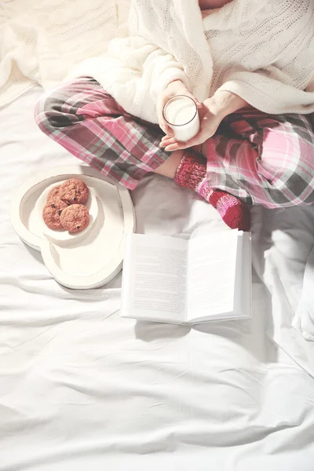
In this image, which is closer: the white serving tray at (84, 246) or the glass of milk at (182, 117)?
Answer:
The glass of milk.
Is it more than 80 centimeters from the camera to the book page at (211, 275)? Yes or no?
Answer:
Yes.
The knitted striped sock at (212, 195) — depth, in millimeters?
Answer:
About 1558 millimeters.
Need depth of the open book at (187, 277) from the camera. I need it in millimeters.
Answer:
About 1519 millimeters.
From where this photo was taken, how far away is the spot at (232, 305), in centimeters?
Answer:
About 140.8 centimeters.
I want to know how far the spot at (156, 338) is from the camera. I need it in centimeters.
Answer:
About 146.5 centimeters.
